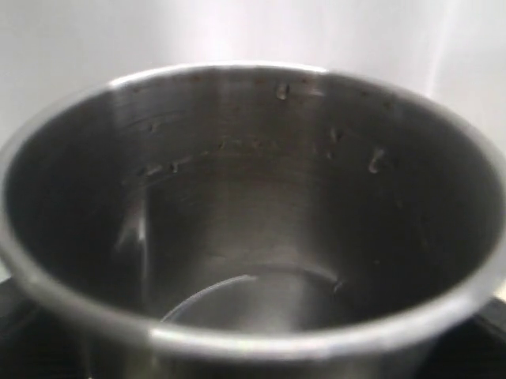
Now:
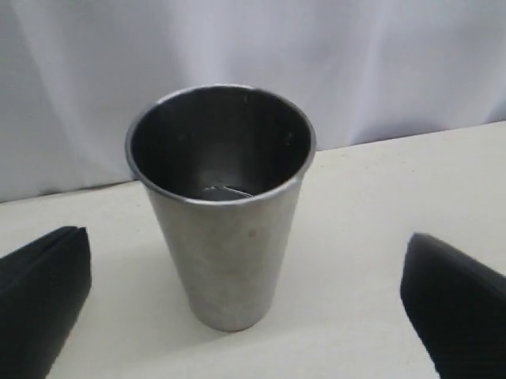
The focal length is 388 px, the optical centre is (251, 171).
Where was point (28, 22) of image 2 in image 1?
out of view
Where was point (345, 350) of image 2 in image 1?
out of view
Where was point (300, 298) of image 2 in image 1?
out of view
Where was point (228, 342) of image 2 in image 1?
out of view
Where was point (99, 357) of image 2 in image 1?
out of view
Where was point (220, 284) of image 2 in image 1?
out of view
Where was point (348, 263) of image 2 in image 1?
out of view
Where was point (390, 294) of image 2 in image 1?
out of view
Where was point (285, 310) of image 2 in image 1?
out of view
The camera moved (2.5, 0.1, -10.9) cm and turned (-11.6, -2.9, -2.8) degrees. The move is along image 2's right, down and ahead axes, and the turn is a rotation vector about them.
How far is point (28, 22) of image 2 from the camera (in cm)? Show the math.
Match in image 1: out of view, so can't triangulate
Depth by eye ≈ 25.1 cm
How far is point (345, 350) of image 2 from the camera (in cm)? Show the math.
Match in image 1: out of view, so can't triangulate
Depth by eye ≈ 26.1 cm
